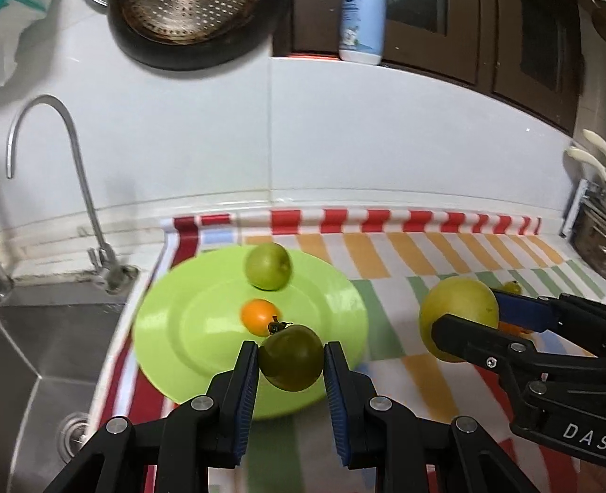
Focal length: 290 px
Q: Please report the distance between the lens and the pale wall at pixel (387, 136). Report lengths in centimetres. Round it.
A: 38
Q: Please report the distance between the lens and the spot at pixel (84, 272). Report lengths in centimetres. Round it.
A: 34
Q: Please report the distance between the lens and the spot at pixel (440, 337). Report lengths in centimetres. Round it.
A: 13
Q: Please report the distance between the lens and the spot at pixel (185, 116). Report lengths in centimetres. Round it.
A: 32
Q: Please report the distance between the lens and the spot at pixel (300, 83). Report lengths in centimetres. Round it.
A: 33
Q: Please report the distance between the lens and the spot at pixel (452, 161). Report lengths in centimetres. Round it.
A: 41
Q: Determine whether the spot at pixel (251, 215) is positioned farther from the camera than the spot at pixel (268, 452).
A: yes
